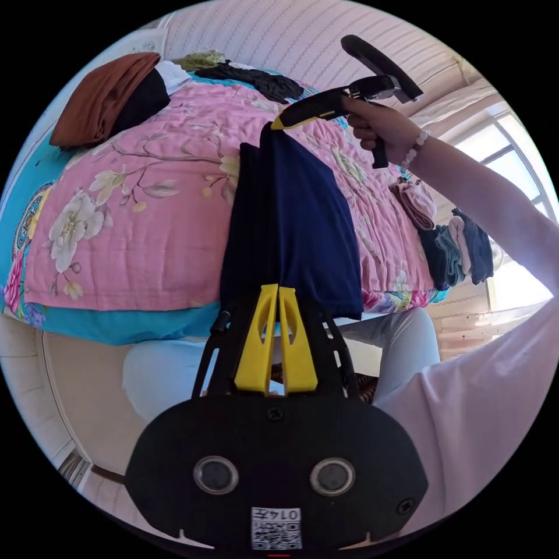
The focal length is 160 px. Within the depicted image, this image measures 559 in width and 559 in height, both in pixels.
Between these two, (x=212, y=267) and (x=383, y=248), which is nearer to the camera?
(x=212, y=267)

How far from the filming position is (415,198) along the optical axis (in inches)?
21.52

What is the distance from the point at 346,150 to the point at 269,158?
49.2cm

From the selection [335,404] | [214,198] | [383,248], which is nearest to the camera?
[335,404]

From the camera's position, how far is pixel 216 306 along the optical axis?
20.4 cm

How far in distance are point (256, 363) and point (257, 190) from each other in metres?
0.233

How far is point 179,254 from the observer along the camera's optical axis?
18.2cm

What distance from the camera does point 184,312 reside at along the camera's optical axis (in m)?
0.191

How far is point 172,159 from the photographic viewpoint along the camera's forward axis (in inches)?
7.29

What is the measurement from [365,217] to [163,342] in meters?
0.518

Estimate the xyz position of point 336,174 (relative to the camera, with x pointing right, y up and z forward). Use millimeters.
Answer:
(159, 322, 398)

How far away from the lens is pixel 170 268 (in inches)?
6.94

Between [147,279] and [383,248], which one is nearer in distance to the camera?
[147,279]

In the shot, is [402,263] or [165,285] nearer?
[165,285]

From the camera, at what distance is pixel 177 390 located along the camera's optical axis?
7.02 inches

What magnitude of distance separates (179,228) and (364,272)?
1.132 feet

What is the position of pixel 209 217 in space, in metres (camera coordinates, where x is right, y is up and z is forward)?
(-0.100, 0.094, 0.205)

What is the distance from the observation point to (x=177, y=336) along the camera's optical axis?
0.672ft

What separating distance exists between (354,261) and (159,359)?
36.9 cm

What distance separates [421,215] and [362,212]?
0.462 meters

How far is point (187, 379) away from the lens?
191 millimetres

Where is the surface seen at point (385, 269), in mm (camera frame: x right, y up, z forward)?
(267, 41, 369)

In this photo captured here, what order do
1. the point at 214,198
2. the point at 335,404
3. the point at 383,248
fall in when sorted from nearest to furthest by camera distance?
1. the point at 335,404
2. the point at 214,198
3. the point at 383,248
